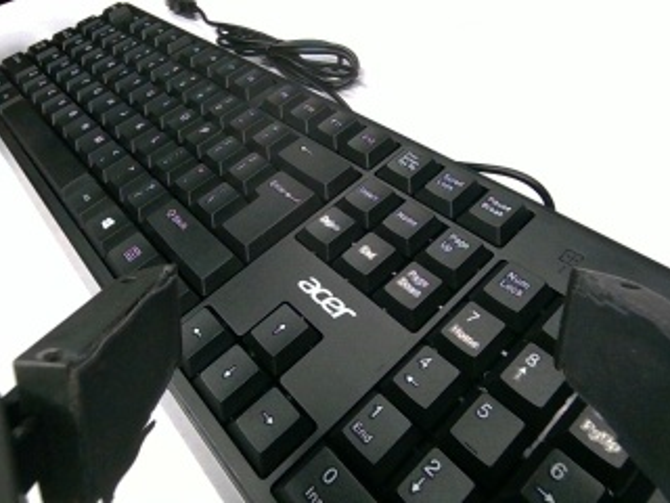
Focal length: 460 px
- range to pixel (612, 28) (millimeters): 251
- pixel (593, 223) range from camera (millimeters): 163
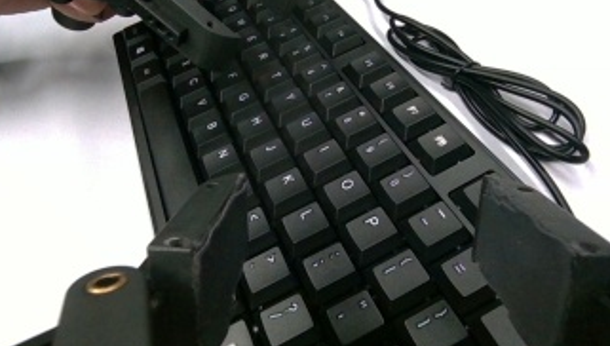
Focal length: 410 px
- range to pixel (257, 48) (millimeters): 220
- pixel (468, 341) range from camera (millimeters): 114
